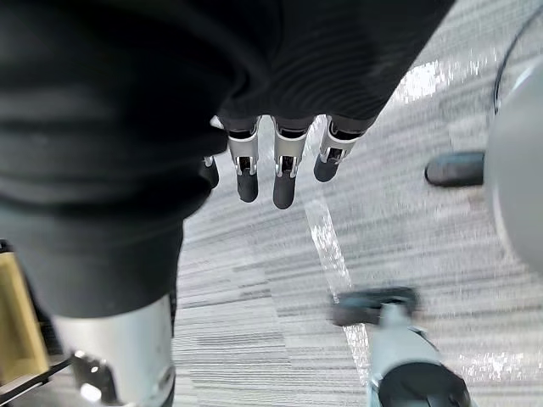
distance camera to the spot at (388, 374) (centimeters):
29.6
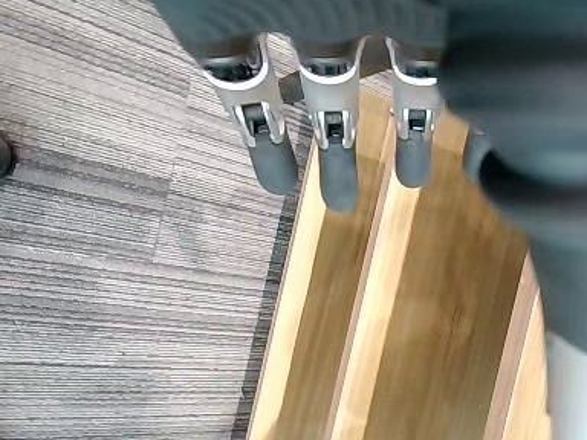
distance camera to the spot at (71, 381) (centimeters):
55.0
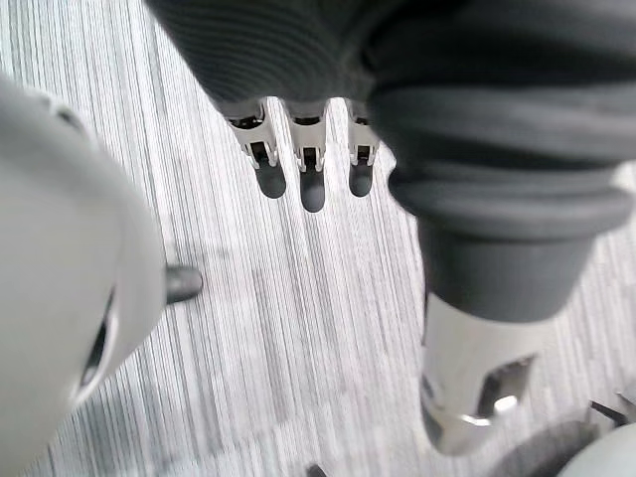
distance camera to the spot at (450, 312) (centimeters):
5.7
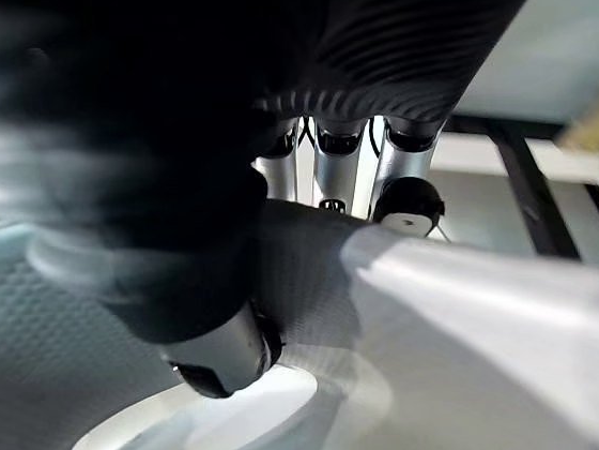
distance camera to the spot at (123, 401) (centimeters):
7.6
